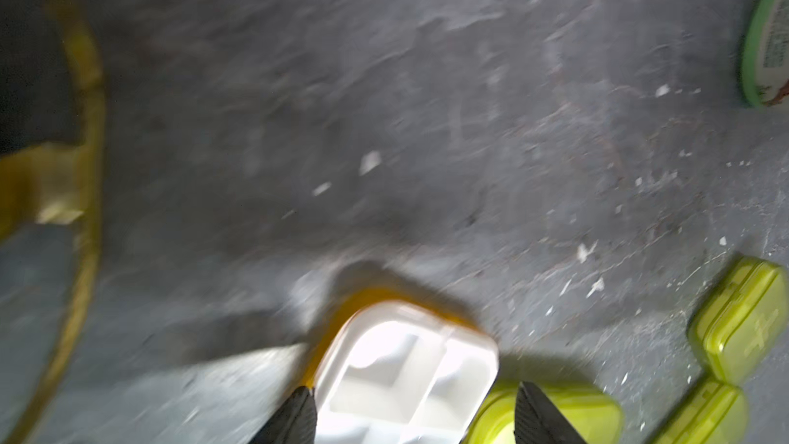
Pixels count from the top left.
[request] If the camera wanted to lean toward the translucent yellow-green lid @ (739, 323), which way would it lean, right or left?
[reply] Right
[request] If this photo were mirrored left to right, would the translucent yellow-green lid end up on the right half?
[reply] No
